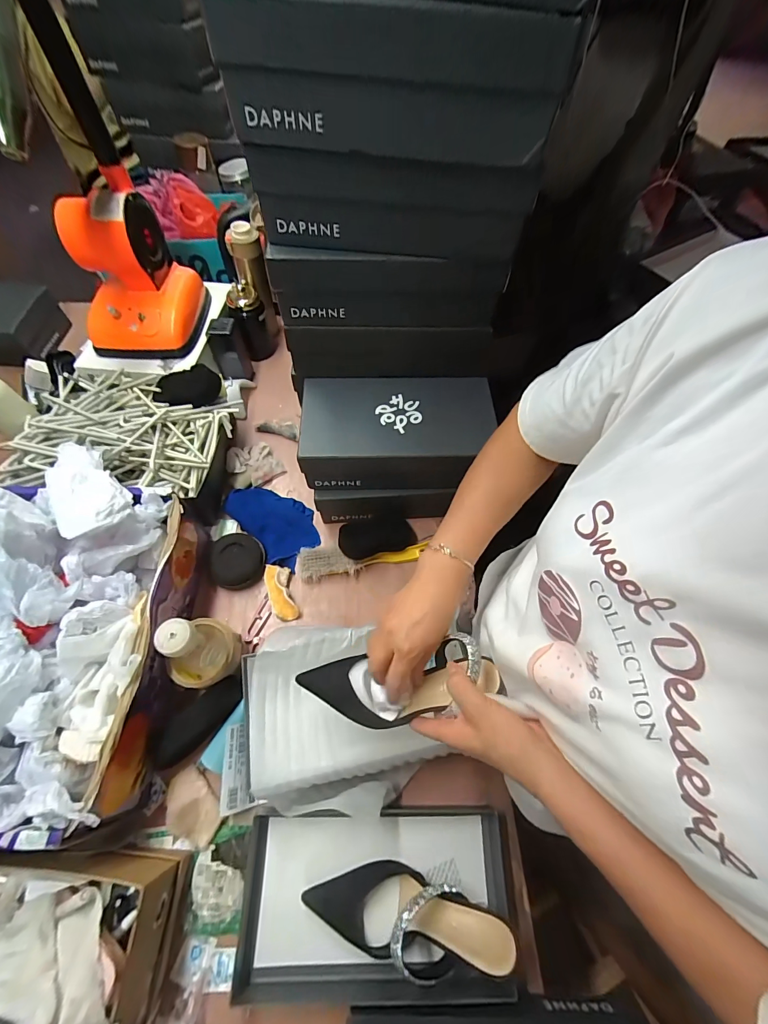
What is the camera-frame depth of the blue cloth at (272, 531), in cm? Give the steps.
Opposite edges: (229, 493), (294, 571)
Actual size across the line of sight ≈ 18.4 cm
Apparent size = √((294 - 229)² + (571 - 493)²) = 102 px
Focal length ≈ 380 px
Distance from the camera = focal length · actual size / apparent size = 380 · 18.4 / 102 = 68.5 cm
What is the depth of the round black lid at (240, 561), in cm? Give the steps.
Opposite edges: (237, 532), (237, 591)
Actual size across the line of sight ≈ 9.8 cm
Apparent size = 591 - 532 = 59 px
Distance from the camera = focal length · actual size / apparent size = 380 · 9.8 / 59 = 63.1 cm
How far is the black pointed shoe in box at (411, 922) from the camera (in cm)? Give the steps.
Opposite edges: (333, 877), (509, 977)
Actual size across the line of sight ≈ 22.4 cm
Apparent size = √((509 - 333)² + (977 - 877)²) = 202 px
Distance from the camera = focal length · actual size / apparent size = 380 · 22.4 / 202 = 42.1 cm
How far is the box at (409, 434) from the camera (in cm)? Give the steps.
Opposite edges: (300, 426), (496, 426)
Actual size across the line of sight ≈ 31.7 cm
Apparent size = 496 - 300 = 196 px
Distance from the camera = focal length · actual size / apparent size = 380 · 31.7 / 196 = 61.5 cm
